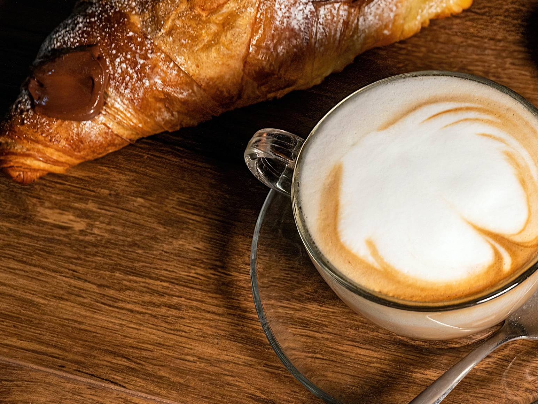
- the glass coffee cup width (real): 91 millimeters
